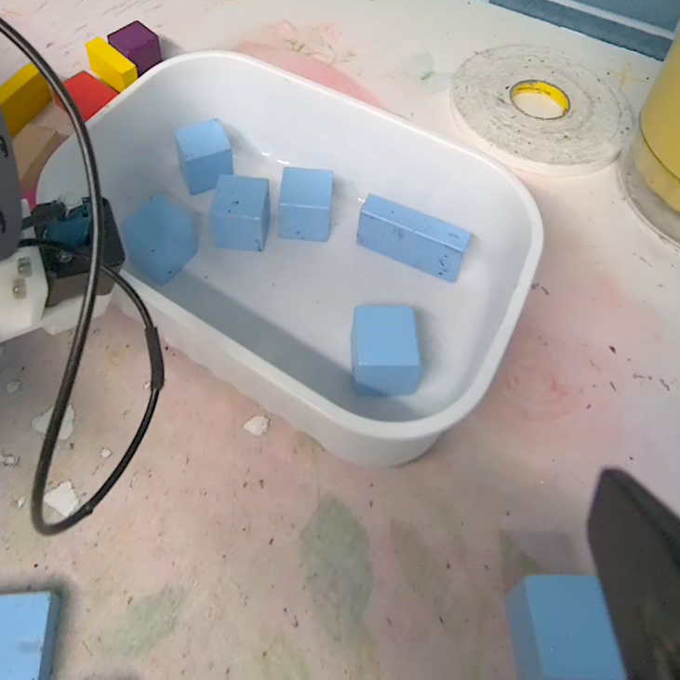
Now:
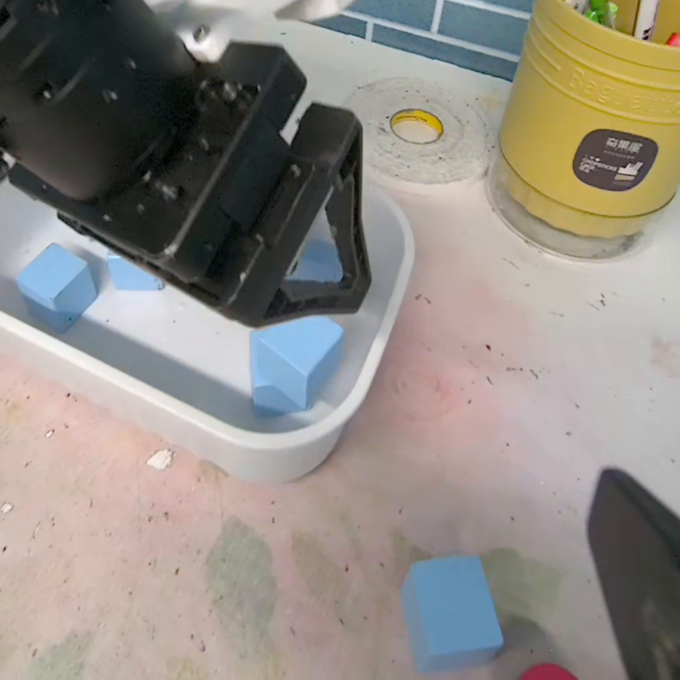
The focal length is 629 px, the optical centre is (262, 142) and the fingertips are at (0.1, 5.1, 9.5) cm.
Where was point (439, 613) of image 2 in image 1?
[554, 633]
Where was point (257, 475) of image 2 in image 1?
[356, 455]
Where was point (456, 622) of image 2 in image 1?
[573, 647]
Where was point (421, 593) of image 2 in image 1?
[535, 608]
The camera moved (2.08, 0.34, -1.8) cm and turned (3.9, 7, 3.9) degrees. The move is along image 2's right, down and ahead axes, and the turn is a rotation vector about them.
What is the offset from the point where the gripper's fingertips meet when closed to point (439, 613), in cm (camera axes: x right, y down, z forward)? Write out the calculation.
In image 1: (554, 633)
Lens distortion: small
With the camera's turn undone = (554, 633) rotated by (-3.9, -7, -3.9) degrees = (512, 658)
Parallax in x = 512 - 439 = 73 px
Pixels from centre = 512 - 262 = 250 px
Depth = (focal length * move right - pixels from centre * move ahead) / parallax = (629 * 2.08 - 250 * (-1.8)) / 73 = (1308.32 - (-450)) / 73 = 1758.32 / 73 = 24.1 cm
Right of the camera: about 6.8 cm
Down from the camera: about 16.8 cm
From the fingertips = (right, down, depth) - fingertips = (6.8, 16.8, 24.1) - (0.1, 5.1, 9.5) = (6.7, 11.7, 14.6) cm
If I closed now, would that point be between the fingertips? no
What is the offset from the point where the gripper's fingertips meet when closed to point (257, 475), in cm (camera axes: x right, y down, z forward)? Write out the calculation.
In image 1: (356, 455)
Lens distortion: small
With the camera's turn undone = (356, 455) rotated by (-3.9, -7, -3.9) degrees = (303, 501)
Parallax in x = 303 - 257 = 46 px
Pixels from centre = 303 - 262 = 41 px
Depth = (focal length * move right - pixels from centre * move ahead) / parallax = (629 * 2.08 - 41 * (-1.8)) / 46 = (1308.32 - (-73.8)) / 46 = 1382.12 / 46 = 30.0 cm
Right of the camera: about -0.3 cm
Down from the camera: about 14.8 cm
From the fingertips = (right, down, depth) - fingertips = (-0.3, 14.8, 30.0) - (0.1, 5.1, 9.5) = (-0.4, 9.7, 20.5) cm
If I closed now, would that point be between the fingertips? no
